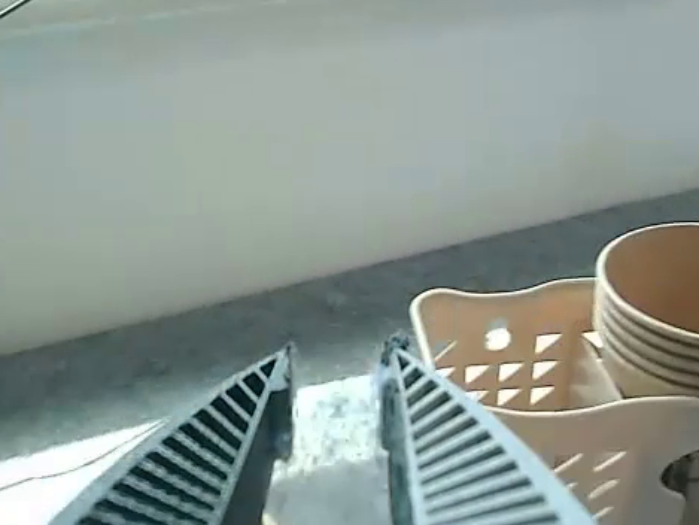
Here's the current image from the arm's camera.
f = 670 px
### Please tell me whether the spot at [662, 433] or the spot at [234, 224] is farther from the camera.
spot at [234, 224]

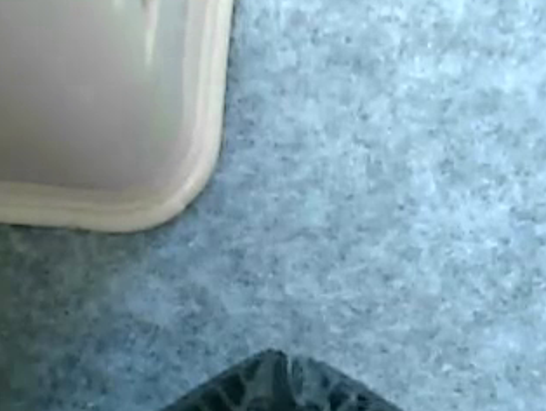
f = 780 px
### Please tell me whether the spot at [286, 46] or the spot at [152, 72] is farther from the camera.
spot at [286, 46]

